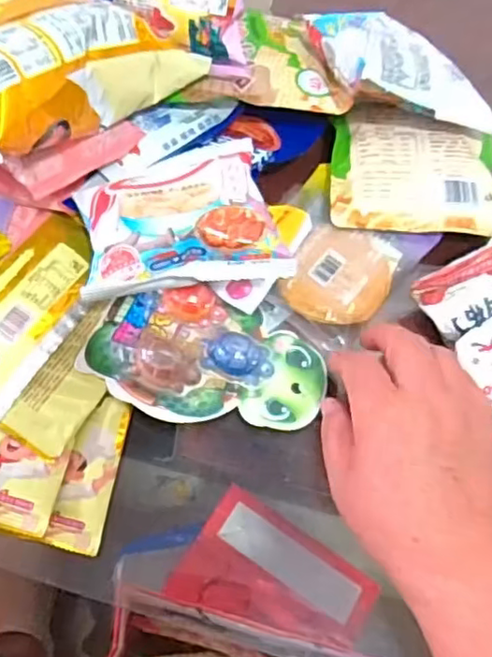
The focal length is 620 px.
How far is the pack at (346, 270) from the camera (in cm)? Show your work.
Edges: (368, 231), (314, 321)
Actual span: about 7.1 cm
Span in the image = sqrt((368 - 314)^2 + (321 - 231)^2) = 105 px
Distance = focal length * actual span / span in the image = 620 * 7.1 / 105 = 41.9 cm
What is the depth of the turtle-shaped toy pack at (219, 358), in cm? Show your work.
Edges: (83, 350), (327, 367)
Actual span: about 15.7 cm
Span in the image = sqrt((327 - 83)^2 + (367 - 350)^2) = 245 px
Distance = focal length * actual span / span in the image = 620 * 15.7 / 245 = 39.7 cm
